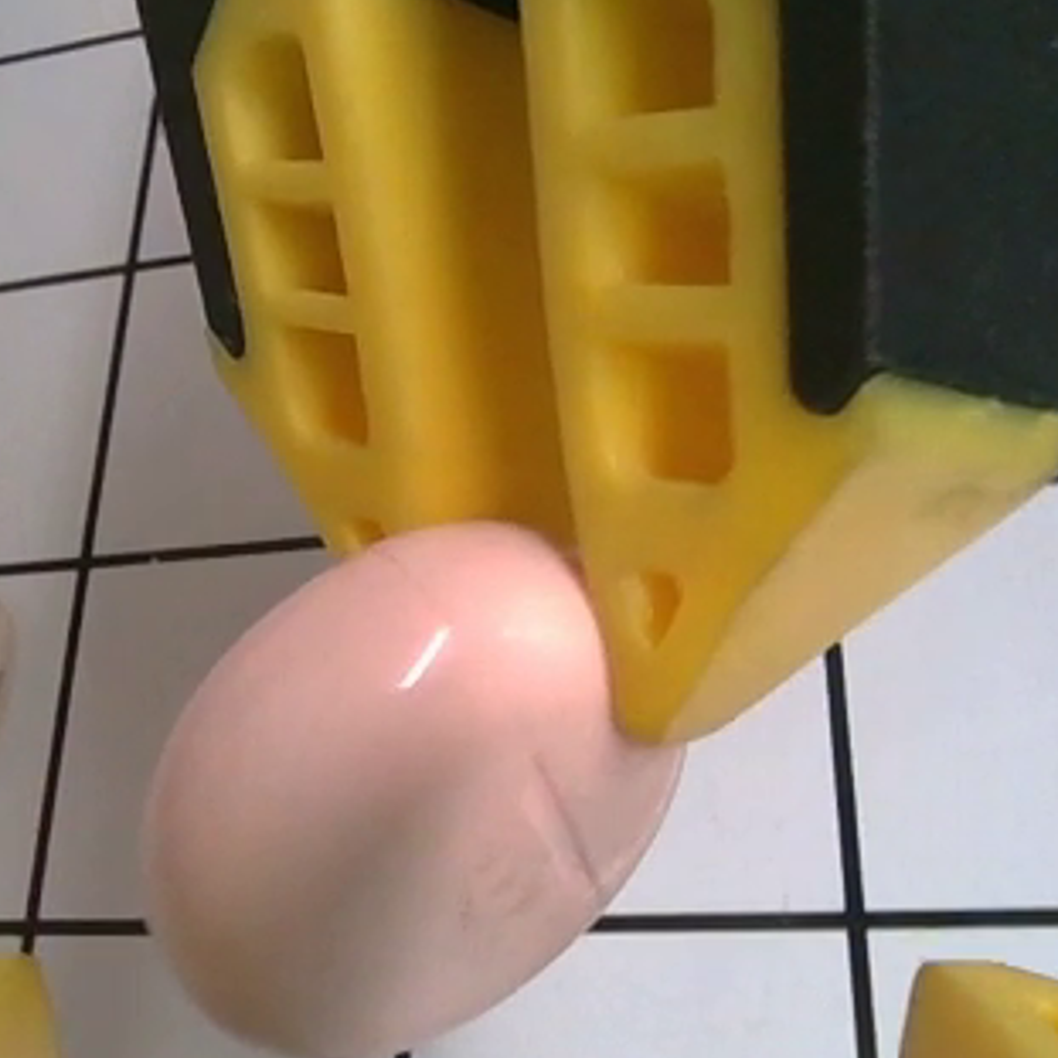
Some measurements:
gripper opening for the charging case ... 4 cm
